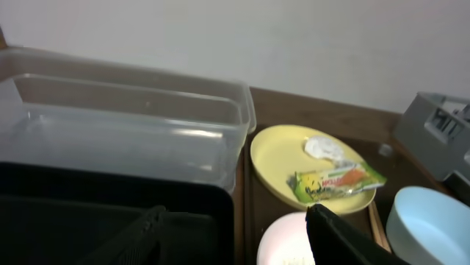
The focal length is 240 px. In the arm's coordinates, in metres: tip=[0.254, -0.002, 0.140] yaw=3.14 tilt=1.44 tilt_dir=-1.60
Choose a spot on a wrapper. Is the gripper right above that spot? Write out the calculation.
Wrapper: pixel (322, 147)
Going straight down, the gripper lands: below the image
Offset right in the image ≈ 0.167 m
Offset up in the image ≈ 0.247 m
Image right, in the arm's axes = (cos(yaw), sin(yaw)) = (cos(3.14), sin(3.14)) = (-1.000, 0.002)
Image up, in the arm's axes = (-sin(yaw), cos(yaw)) = (-0.002, -1.000)
Move = offset right × image right + offset up × image up = 0.167 × (-1.000, 0.002) + 0.247 × (-0.002, -1.000) = (-0.167, -0.247) m
Target = tip + move = (0.254, -0.002) + (-0.167, -0.247) = (0.087, -0.249) m
Distance to move = √((-0.167)² + (-0.247)²) = 0.298 m
Lined up (within 0.02 m)? 0.298 ≥ 0.02, so no
